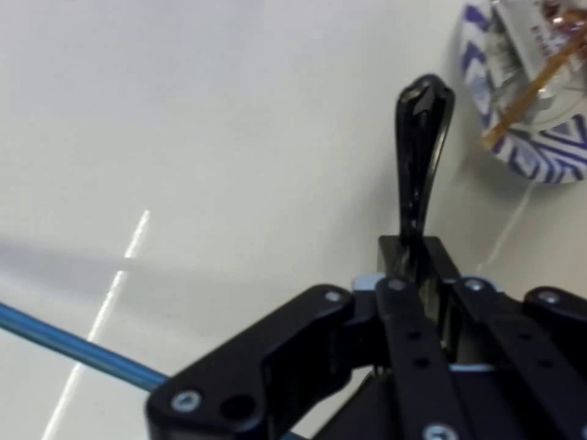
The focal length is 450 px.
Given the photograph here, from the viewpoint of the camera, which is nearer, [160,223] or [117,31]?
[117,31]

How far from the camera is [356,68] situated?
8.78 inches

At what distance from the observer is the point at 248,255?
0.240 meters

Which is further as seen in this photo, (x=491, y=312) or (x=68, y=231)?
(x=68, y=231)

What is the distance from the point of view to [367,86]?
0.228 meters

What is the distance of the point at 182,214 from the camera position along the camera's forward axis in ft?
0.731

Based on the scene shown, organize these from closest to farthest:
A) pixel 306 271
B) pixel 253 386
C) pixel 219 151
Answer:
pixel 253 386 → pixel 219 151 → pixel 306 271

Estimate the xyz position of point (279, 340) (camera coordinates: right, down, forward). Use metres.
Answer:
(-0.003, 0.027, 0.101)

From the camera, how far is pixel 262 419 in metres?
0.087

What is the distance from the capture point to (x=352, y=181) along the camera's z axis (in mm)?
243

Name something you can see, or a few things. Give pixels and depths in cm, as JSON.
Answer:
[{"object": "spoon", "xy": [423, 140], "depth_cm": 15.1}]

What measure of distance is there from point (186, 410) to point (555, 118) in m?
0.245

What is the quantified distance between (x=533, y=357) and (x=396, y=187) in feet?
0.563

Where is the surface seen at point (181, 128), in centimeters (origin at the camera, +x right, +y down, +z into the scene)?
(-5.1, -4.2, 20.9)

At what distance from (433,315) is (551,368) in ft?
0.174

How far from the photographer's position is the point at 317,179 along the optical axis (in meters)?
0.237

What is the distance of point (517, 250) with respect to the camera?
0.300m

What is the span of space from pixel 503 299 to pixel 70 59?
0.606ft
